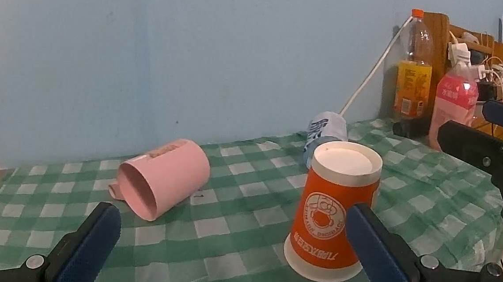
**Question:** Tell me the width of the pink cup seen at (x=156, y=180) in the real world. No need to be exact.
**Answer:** Approx. 66 millimetres

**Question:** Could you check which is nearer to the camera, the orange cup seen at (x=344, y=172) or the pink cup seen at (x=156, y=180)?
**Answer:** The orange cup

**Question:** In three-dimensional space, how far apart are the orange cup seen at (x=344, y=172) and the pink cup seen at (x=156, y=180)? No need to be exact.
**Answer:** Approx. 182 millimetres

